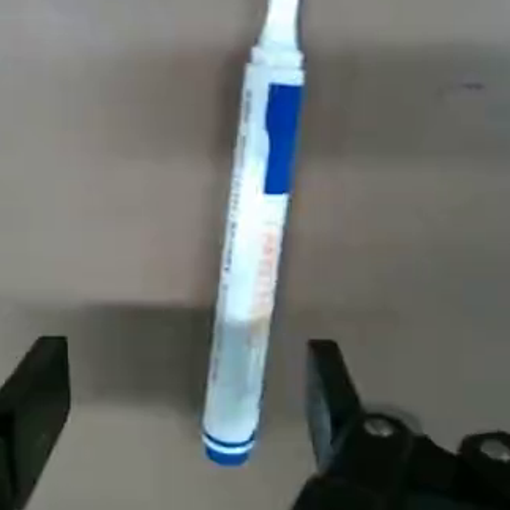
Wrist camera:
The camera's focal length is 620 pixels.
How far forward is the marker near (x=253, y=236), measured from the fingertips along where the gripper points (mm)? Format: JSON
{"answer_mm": 8}
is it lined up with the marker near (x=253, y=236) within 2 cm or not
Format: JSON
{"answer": false}
